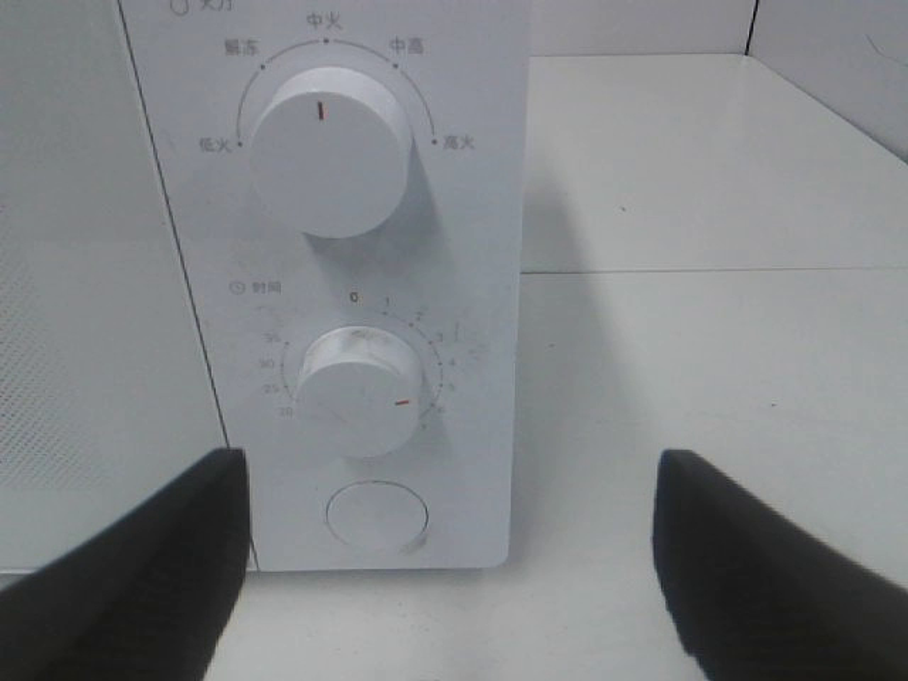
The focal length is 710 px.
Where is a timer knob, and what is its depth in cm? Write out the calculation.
Position in the image: (362, 390)
Endpoints: (358, 327), (358, 456)
Size in the image = 456 - 327 = 129 px
Physical size ~ 3.9 cm
Depth = focal length * physical size / size in the image = 710 * 3.9 / 129 = 21.5 cm
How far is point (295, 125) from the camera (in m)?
0.159
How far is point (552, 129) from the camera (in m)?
0.748
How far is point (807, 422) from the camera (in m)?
0.361
